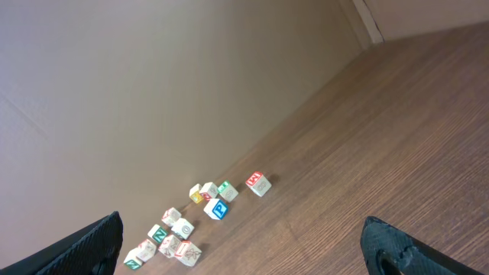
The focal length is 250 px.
width check, the blue-lettered cube near (x=216, y=207) vs 2 cm: is it wider
=> Yes.
